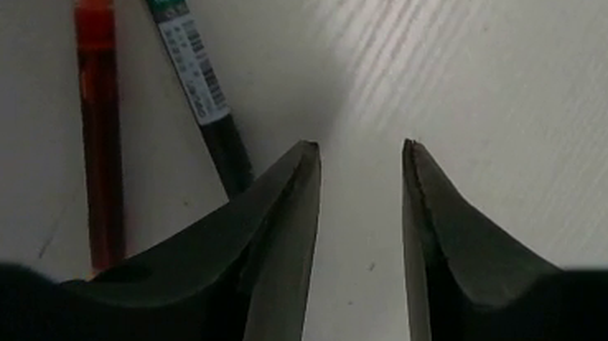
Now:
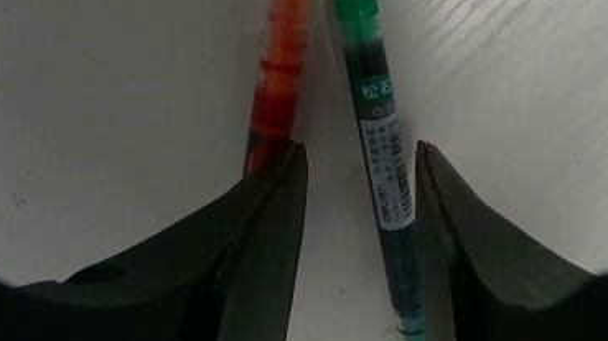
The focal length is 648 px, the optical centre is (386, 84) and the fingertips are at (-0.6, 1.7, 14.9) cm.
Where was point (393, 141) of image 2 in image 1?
[191, 39]
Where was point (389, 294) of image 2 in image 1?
[222, 184]
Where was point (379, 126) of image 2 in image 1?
[174, 25]
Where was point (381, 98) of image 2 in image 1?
[171, 0]
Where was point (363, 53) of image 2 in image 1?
out of view
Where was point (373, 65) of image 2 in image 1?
out of view
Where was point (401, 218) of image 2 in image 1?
[214, 111]
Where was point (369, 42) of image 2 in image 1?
out of view
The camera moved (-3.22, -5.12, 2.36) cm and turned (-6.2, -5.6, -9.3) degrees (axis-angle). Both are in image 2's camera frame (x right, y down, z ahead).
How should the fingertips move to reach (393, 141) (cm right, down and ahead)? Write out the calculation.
Same point in image 1: (191, 39)
Lens distortion: small
Corrected for the turn = (191, 39) rotated by (6.2, 5.6, 9.3) degrees = (271, -56)
Shift in y = -56 − 141 = -197 px
Pixels from centre = -56 − 84 = -140 px
Depth = (focal length × move down − pixels from centre × move ahead) ÷ shift = (648 × (-5.12) − (-140) × 2.36) ÷ (-197) = (-3317.76 − (-330.4)) ÷ (-197) = -2987.36 ÷ (-197) = 15.2 cm
Right of the camera = (x − centre x) × depth ÷ focal length = (393 − 386) × 15.2 ÷ 648 = 0.2 cm
Down from the camera = (y − centre y) × depth ÷ focal length = (141 − 84) × 15.2 ÷ 648 = 1.3 cm
From the fingertips = (right, down, depth) − fingertips = (0.2, 1.3, 15.2) − (-0.6, 1.7, 14.9) = (0.8, -0.4, 0.3) cm
Would closing now pinch that exact spot? yes
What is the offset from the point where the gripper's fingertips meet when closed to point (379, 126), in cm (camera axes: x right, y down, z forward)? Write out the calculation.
Same point in image 1: (174, 25)
Lens distortion: small
Corrected for the turn = (174, 25) rotated by (6.2, 5.6, 9.3) degrees = (256, -72)
Shift in y = -72 − 126 = -198 px
Pixels from centre = -72 − 84 = -156 px
Depth = (focal length × move down − pixels from centre × move ahead) ÷ shift = (648 × (-5.12) − (-156) × 2.36) ÷ (-198) = (-3317.76 − (-368.16)) ÷ (-198) = -2949.6 ÷ (-198) = 14.9 cm
Right of the camera = (x − centre x) × depth ÷ focal length = (379 − 386) × 14.9 ÷ 648 = -0.2 cm
Down from the camera = (y − centre y) × depth ÷ focal length = (126 − 84) × 14.9 ÷ 648 = 1.0 cm
From the fingertips = (right, down, depth) − fingertips = (-0.2, 1.0, 14.9) − (-0.6, 1.7, 14.9) = (0.4, -0.7, 0.0) cm
Would closing now pinch that exact spot? maybe
